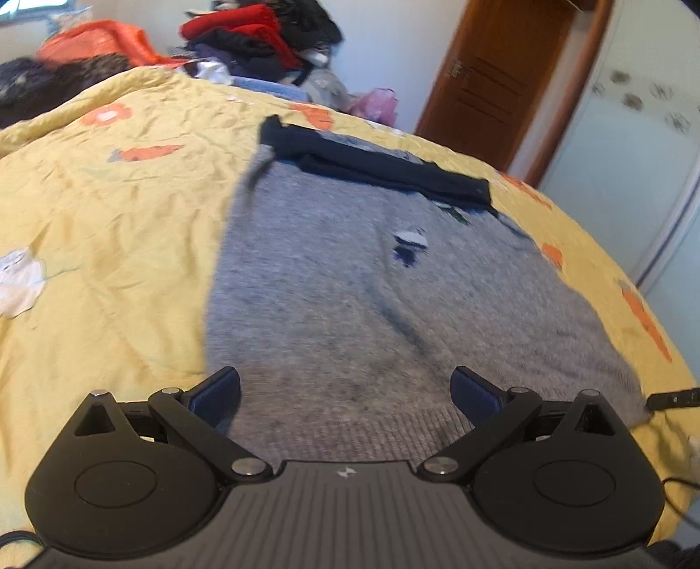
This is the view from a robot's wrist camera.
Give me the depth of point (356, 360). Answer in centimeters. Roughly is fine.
18
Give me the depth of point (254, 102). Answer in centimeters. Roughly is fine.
53
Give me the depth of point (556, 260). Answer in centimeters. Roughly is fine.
43
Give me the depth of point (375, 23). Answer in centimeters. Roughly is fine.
171
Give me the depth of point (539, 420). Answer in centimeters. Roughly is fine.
8
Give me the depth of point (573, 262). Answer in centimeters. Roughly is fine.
46
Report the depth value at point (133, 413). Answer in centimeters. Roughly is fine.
8
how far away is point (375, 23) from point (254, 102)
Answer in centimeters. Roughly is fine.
194
